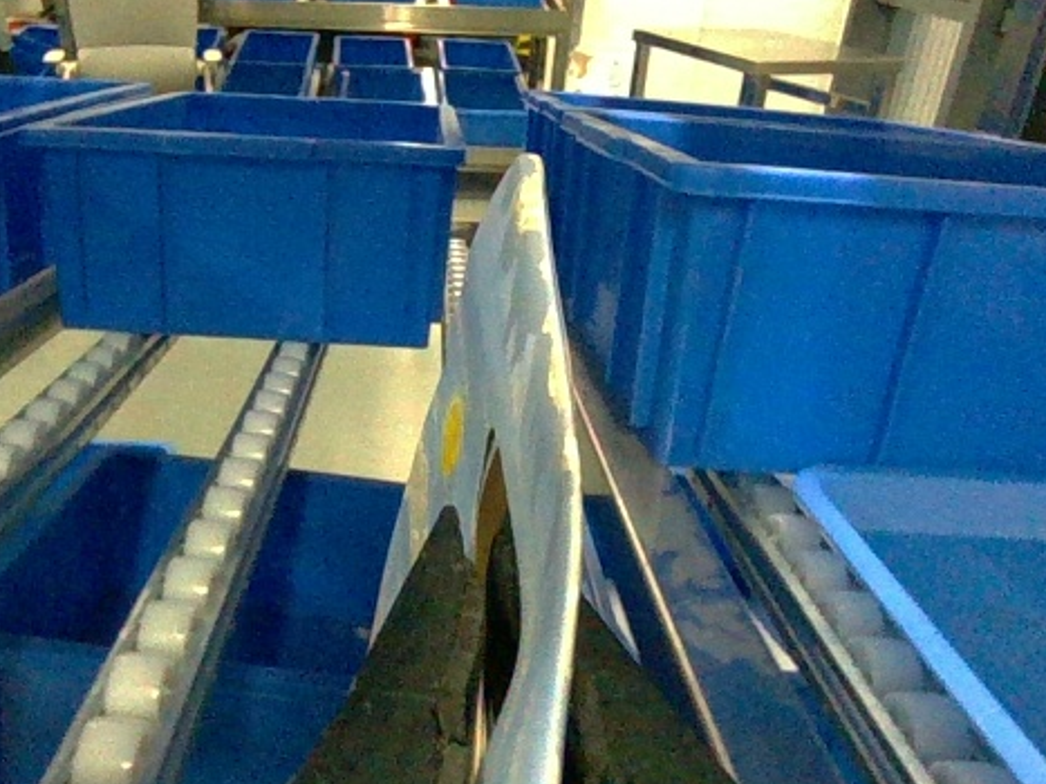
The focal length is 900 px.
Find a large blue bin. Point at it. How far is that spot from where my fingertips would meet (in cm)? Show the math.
Where the fingertips would meet: at (484, 525), depth: about 10.1 cm
Large blue bin: at (218, 216), depth: about 71.5 cm
Ahead = object depth - fingertip depth = 71.5 - 10.1 = 61.4 cm
Right of the fingertips: about -15.7 cm
Down from the fingertips: about -10.8 cm
Distance = sqrt(ahead^2 + right^2 + down^2) = sqrt(61.4^2 + (-15.7)^2 + (-10.8)^2) = 64.3 cm
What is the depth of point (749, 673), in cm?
35.7
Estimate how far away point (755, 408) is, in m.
0.50
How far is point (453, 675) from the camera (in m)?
0.07
